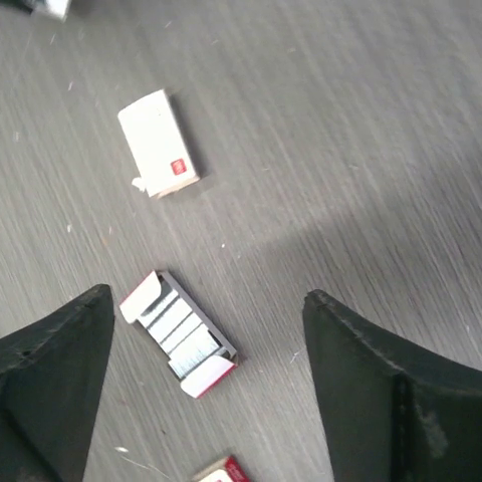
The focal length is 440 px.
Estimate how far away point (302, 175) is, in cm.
24.2
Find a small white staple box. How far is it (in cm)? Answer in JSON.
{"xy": [148, 121], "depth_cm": 25.2}
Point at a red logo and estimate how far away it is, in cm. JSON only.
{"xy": [178, 165], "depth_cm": 24.9}
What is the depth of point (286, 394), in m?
0.258
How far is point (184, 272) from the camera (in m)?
0.273
